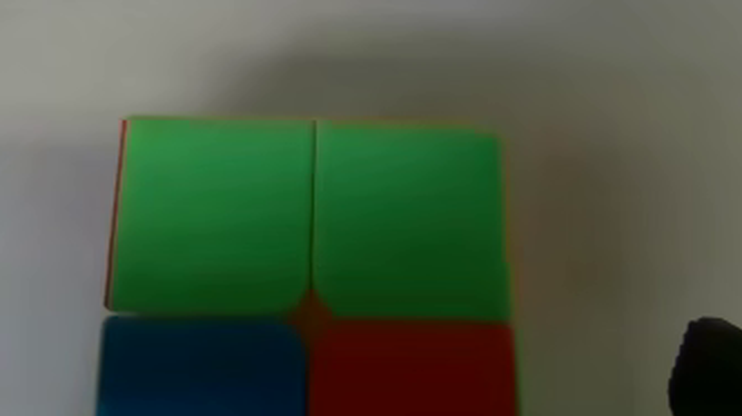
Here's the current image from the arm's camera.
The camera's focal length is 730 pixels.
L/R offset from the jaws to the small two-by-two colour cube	left 0.003 metres
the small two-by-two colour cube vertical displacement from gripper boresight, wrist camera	down 0.004 metres
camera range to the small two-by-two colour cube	0.099 metres
